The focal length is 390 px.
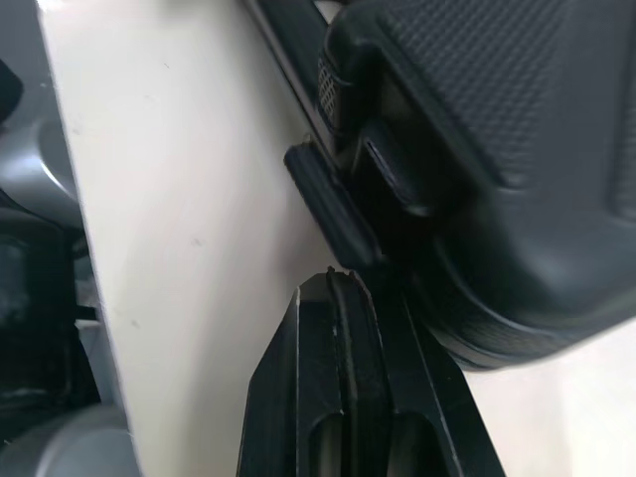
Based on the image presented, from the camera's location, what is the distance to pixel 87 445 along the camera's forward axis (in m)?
0.215

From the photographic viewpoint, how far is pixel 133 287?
0.118m

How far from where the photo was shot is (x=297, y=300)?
71mm

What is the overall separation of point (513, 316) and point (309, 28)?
0.295ft

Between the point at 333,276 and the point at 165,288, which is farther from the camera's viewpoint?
the point at 165,288

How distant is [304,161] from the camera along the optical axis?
3.97 inches

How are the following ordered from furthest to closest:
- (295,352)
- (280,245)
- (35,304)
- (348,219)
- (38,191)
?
(38,191), (35,304), (280,245), (348,219), (295,352)

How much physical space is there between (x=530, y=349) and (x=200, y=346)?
0.268 ft

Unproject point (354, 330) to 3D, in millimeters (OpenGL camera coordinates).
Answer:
(6, -15, -66)

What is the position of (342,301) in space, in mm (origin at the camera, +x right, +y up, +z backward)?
(4, -11, -71)

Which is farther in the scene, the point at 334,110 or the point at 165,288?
the point at 165,288

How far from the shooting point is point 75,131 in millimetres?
148

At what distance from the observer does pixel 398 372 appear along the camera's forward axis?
0.199ft

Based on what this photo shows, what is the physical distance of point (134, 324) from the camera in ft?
0.373

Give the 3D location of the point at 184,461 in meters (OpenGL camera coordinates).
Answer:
(-0.034, -0.055, -0.097)

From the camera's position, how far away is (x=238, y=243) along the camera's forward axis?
117 millimetres

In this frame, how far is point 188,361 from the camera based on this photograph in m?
0.107

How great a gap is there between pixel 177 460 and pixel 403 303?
7.2 cm

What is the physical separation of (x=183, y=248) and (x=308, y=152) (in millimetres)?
51

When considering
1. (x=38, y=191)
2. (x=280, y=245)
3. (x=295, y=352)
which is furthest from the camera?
(x=38, y=191)

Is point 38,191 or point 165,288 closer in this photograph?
point 165,288

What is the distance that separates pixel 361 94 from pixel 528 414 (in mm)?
79

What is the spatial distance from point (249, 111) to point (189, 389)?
0.091m
